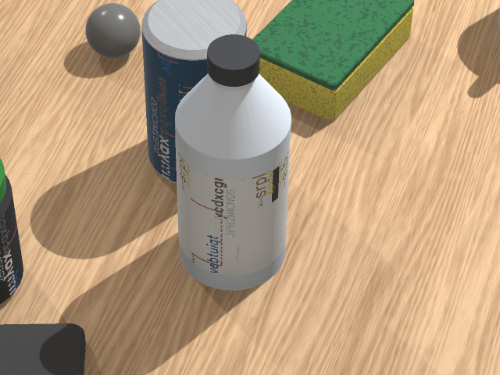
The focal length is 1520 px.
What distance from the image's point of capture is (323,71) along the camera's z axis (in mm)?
1047

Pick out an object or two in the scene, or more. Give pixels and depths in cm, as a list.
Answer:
- bottle (232, 170): 88.0 cm
- sponge (330, 49): 106.2 cm

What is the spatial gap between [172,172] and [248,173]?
137mm

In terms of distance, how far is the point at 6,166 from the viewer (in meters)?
1.031

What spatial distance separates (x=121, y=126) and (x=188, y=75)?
13.1 centimetres

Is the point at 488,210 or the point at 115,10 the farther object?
the point at 115,10

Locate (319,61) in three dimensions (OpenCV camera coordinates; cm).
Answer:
(4.8, -8.8, 105.4)

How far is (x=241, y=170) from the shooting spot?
880mm

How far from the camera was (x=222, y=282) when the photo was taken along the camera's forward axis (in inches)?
37.59

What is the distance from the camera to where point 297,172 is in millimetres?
1031

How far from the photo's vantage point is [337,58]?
1056 mm

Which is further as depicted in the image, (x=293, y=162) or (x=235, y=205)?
(x=293, y=162)

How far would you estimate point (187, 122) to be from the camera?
2.894ft

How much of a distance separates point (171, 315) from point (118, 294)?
0.124 feet

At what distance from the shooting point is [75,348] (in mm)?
912

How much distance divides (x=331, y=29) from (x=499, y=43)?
135 millimetres

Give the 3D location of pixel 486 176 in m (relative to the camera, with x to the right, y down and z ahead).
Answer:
(0.160, -0.008, 1.031)

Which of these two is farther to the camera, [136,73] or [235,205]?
[136,73]
